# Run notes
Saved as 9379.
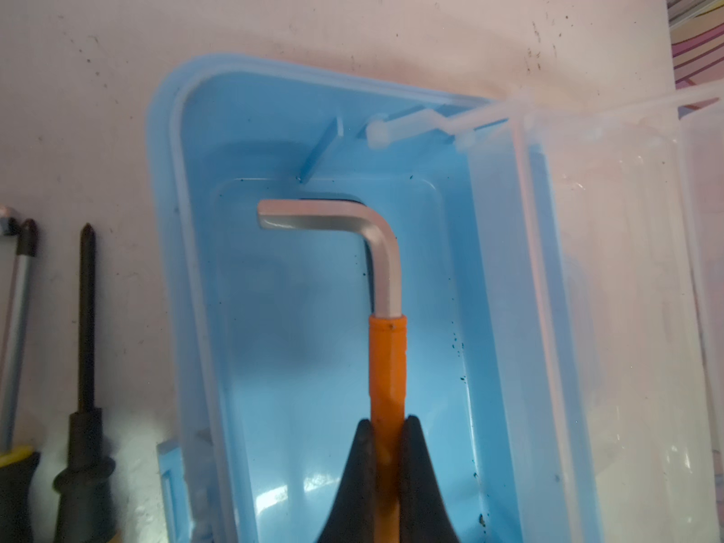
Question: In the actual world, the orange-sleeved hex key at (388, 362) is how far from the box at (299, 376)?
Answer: 8.0 cm.

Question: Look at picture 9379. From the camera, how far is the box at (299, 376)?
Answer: 15.4 cm.

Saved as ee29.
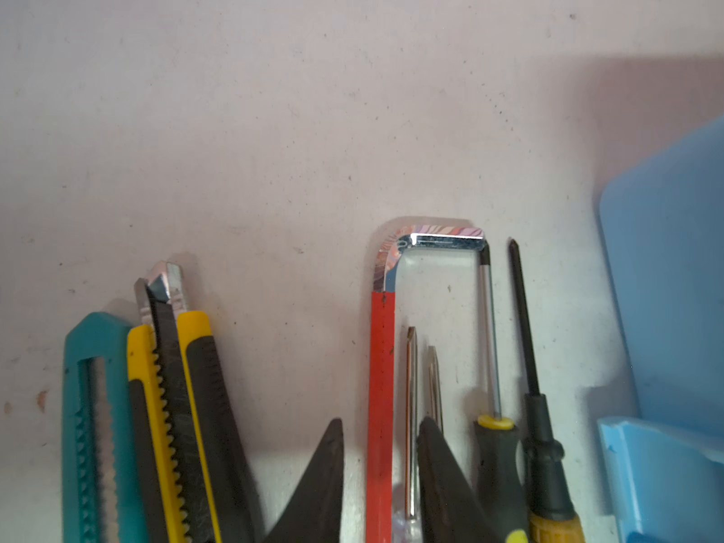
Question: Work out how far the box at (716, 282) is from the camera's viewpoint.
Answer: 9.5 cm.

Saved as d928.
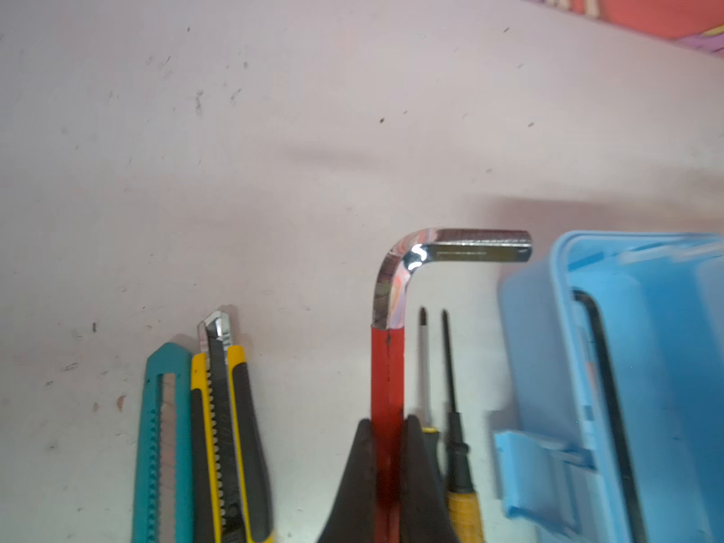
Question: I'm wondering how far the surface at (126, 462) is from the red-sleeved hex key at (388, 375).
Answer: 18.3 cm.

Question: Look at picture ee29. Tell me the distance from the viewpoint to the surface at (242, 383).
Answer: 13.4 cm.

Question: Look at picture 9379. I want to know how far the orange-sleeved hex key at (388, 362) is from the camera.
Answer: 8.7 cm.

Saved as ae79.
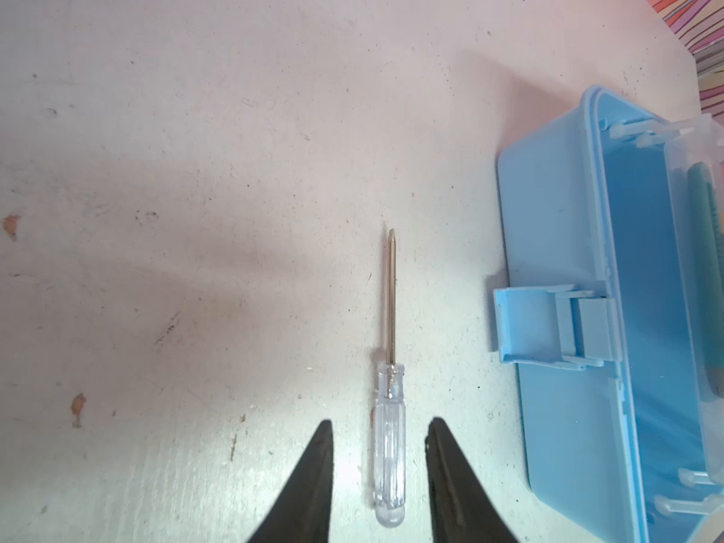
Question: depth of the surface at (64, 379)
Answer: 11.5 cm.

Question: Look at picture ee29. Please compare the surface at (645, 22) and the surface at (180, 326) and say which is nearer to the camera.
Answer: The surface at (180, 326).

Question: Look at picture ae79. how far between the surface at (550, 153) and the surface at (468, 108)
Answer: 6.9 cm.

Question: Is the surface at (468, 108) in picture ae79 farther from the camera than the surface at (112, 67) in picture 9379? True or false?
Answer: True.

